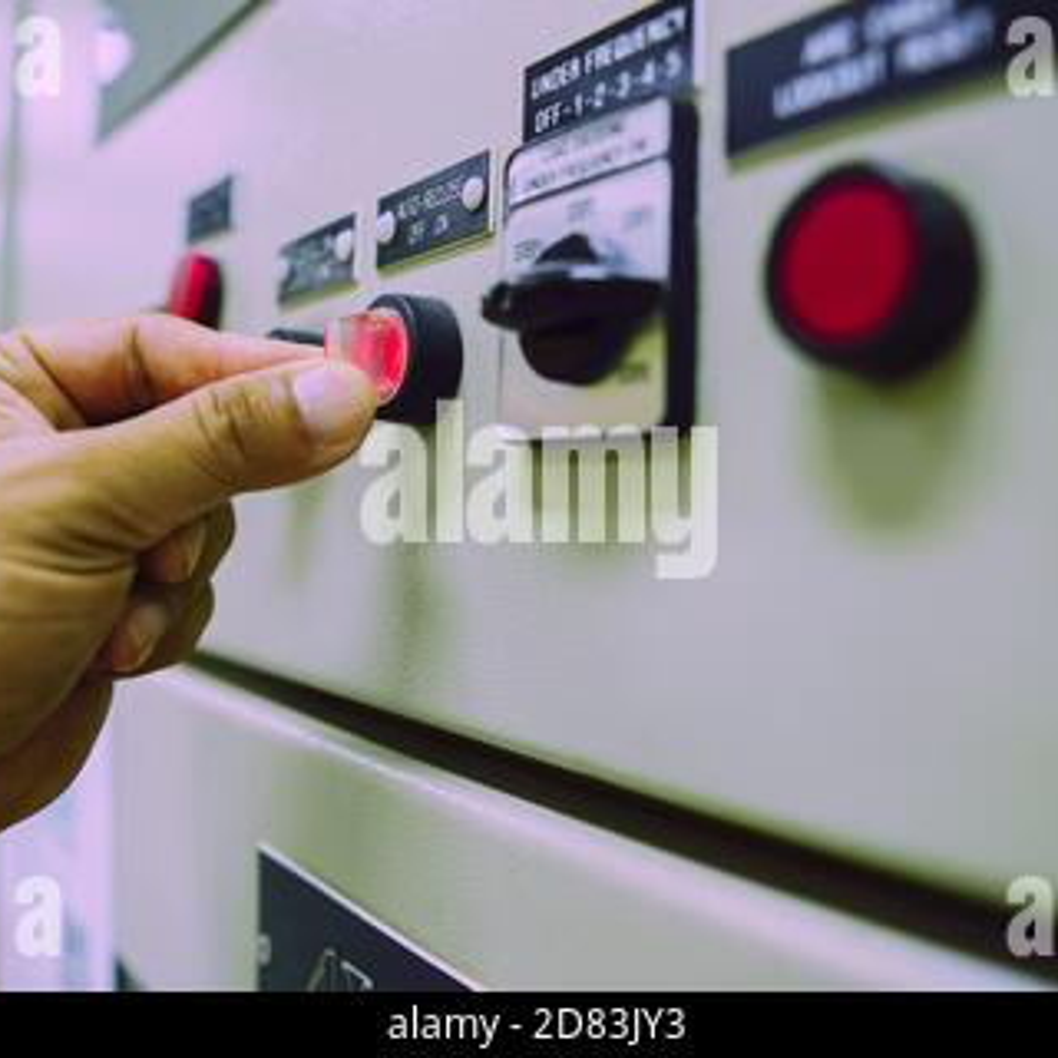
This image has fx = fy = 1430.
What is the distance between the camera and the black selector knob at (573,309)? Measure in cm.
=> ~32.2 cm
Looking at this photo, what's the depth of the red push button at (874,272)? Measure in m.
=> ~0.271 m
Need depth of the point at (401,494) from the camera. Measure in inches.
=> ~16.6 in
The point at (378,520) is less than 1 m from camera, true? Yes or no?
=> Yes
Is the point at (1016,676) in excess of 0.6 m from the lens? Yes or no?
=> No
